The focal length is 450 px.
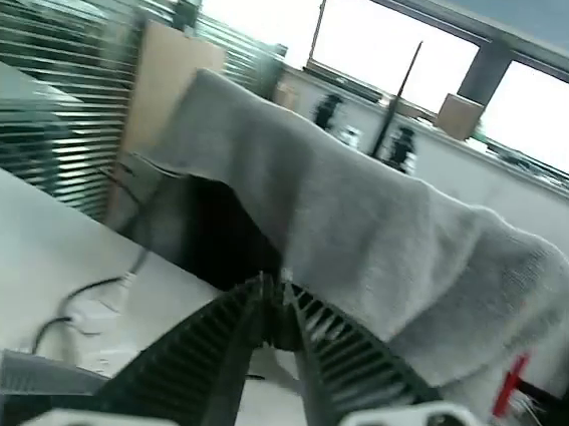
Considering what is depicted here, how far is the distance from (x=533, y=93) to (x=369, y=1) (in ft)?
2.921

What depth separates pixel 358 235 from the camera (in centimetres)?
48.0

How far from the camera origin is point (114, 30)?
45.15 inches

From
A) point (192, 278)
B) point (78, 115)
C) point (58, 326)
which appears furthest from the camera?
point (78, 115)

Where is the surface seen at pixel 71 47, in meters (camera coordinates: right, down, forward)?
(-0.488, -0.380, 1.057)

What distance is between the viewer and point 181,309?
544 millimetres

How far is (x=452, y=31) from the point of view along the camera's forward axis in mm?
2171

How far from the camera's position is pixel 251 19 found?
68.13 inches

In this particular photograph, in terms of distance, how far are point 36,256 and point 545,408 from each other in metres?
2.247

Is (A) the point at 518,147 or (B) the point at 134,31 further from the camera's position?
(A) the point at 518,147

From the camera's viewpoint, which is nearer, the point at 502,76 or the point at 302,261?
the point at 302,261

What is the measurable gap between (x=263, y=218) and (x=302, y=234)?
7.0cm

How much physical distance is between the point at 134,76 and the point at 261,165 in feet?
2.805

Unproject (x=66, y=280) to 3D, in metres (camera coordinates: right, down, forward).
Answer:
(-0.244, 0.075, 0.514)

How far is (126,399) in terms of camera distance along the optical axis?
0.083 metres

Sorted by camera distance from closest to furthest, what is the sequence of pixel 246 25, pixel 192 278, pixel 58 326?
1. pixel 58 326
2. pixel 192 278
3. pixel 246 25

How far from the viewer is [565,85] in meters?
2.074

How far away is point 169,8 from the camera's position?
4.221 ft

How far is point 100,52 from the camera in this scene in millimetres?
1131

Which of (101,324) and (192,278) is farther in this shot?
(192,278)

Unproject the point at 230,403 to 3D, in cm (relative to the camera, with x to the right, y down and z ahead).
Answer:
(-1.2, 4.2, 10.1)

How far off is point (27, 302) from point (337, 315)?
447 millimetres

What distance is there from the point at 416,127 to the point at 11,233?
1826 mm
